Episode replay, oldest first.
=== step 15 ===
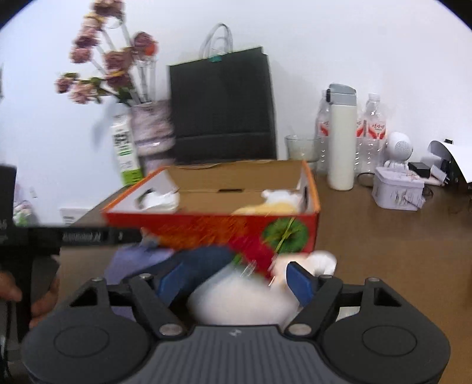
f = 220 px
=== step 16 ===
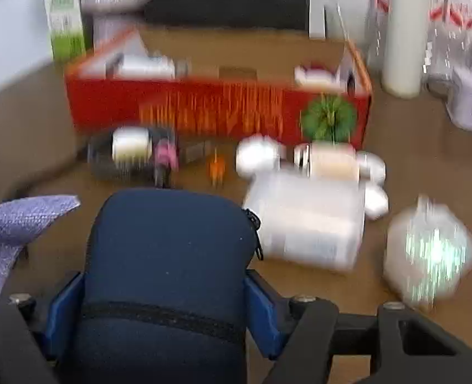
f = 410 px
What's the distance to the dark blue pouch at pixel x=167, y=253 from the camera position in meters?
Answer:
Looks like 0.121 m.
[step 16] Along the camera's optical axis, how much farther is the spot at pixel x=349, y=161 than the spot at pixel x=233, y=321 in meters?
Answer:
I'd say 0.228 m.
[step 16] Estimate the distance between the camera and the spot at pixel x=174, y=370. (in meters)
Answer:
Depth: 0.103 m.
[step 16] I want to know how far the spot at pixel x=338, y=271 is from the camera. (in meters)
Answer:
Close to 0.282 m.
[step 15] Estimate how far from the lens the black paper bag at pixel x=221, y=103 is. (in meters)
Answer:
That's 0.461 m.
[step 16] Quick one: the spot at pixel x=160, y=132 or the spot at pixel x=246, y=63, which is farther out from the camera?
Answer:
The spot at pixel x=246, y=63, I'd say.
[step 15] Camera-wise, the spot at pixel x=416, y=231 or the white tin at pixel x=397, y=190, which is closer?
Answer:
The spot at pixel x=416, y=231 is closest.
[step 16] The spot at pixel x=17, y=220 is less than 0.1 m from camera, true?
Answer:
No
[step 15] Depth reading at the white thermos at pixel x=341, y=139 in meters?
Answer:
Maybe 0.397 m.
